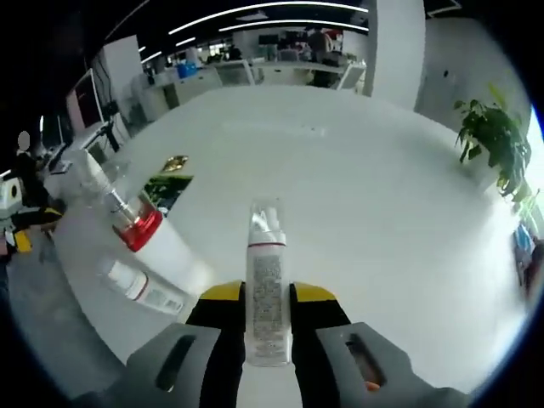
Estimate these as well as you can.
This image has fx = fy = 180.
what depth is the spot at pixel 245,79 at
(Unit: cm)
159.2 cm.
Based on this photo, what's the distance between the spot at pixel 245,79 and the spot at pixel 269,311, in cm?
207.4 cm.
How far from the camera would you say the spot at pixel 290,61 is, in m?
2.311 m.
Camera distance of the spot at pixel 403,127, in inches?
18.8 in.
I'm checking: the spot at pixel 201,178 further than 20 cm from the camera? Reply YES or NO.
YES.
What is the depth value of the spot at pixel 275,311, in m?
0.094 m.
